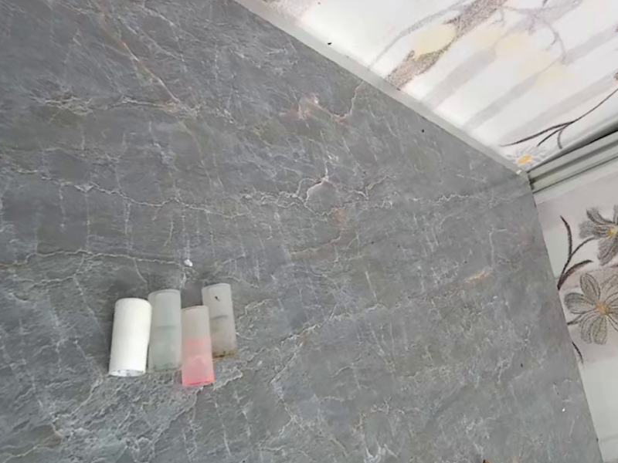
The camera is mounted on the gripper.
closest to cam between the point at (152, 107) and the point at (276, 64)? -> The point at (152, 107).
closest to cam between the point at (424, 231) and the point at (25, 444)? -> The point at (25, 444).
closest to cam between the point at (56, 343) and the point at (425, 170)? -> The point at (56, 343).
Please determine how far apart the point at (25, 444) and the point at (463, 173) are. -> 498 mm.
